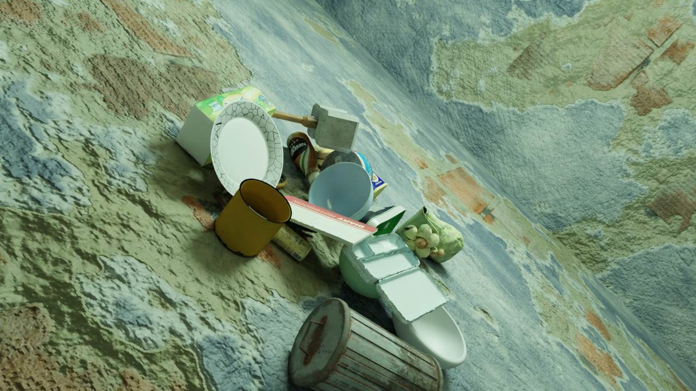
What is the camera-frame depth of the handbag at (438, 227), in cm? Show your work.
Edges: (408, 219), (456, 253)
Physical size across the view ≈ 15.7 cm
Size in pixels = √((456 − 408)² + (253 − 219)²) = 59 px
Focal length ≈ 500 px
Distance = focal length × physical size / size in pixels = 500 × 15.7 / 59 = 133.1 cm
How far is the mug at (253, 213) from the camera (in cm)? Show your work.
Edges: (276, 189), (226, 247)
Physical size across the view ≈ 13.2 cm
Size in pixels = √((276 − 226)² + (247 − 189)²) = 77 px
Distance = focal length × physical size / size in pixels = 500 × 13.2 / 77 = 85.7 cm
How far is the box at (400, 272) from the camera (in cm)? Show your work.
Edges: (359, 241), (423, 315)
Physical size across the view ≈ 18.7 cm
Size in pixels = √((423 − 359)² + (315 − 241)²) = 98 px
Distance = focal length × physical size / size in pixels = 500 × 18.7 / 98 = 95.4 cm
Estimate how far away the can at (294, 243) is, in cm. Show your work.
Edges: (277, 231), (307, 254)
Physical size across the view ≈ 7.1 cm
Size in pixels = √((307 − 277)² + (254 − 231)²) = 38 px
Distance = focal length × physical size / size in pixels = 500 × 7.1 / 38 = 93.4 cm
